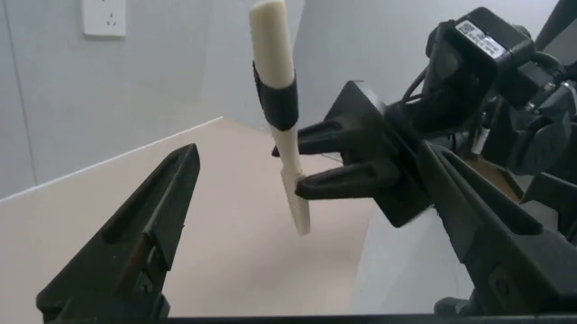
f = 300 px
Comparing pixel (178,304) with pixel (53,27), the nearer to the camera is pixel (178,304).
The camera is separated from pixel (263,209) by 61.3 centimeters.
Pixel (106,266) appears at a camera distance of 7.0 centimeters.
